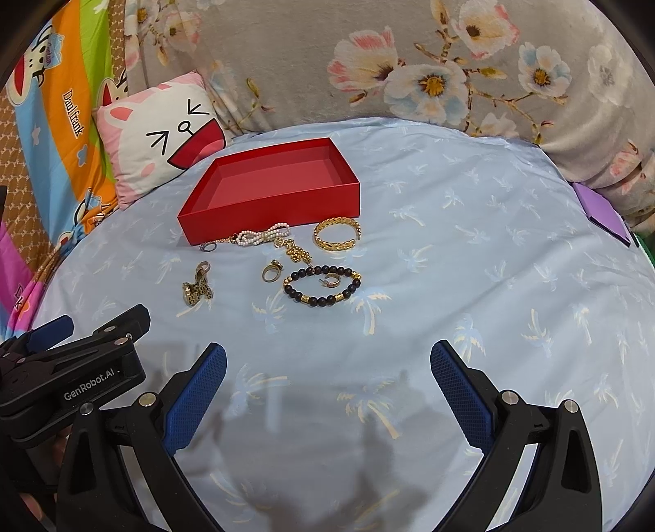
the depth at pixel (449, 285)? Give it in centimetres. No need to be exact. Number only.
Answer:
24
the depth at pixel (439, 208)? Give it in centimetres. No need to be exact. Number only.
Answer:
34
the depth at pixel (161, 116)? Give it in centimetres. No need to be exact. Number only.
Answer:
45
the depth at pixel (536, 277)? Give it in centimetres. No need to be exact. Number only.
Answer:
23
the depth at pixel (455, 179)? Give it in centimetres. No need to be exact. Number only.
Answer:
39
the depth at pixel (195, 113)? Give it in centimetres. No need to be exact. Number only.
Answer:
51
